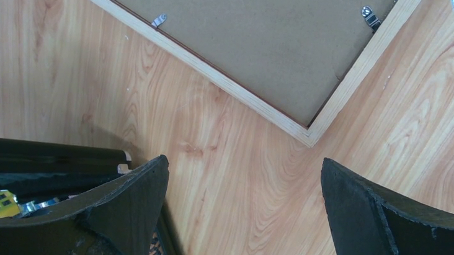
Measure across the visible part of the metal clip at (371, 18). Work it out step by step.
Real size: about 2.1 cm
Edge pixels: (363, 7), (378, 27)
Size in the image = sqrt((378 - 363)^2 + (27 - 7)^2) = 25 px
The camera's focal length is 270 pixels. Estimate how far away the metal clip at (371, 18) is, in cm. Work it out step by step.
Distance = focal length * real size / size in the image = 270 * 2.1 / 25 = 22.7 cm
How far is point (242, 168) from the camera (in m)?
0.316
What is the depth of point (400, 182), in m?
0.255
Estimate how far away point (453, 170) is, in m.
0.235
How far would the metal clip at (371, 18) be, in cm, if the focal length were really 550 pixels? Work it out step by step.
Distance = focal length * real size / size in the image = 550 * 2.1 / 25 = 46.2 cm
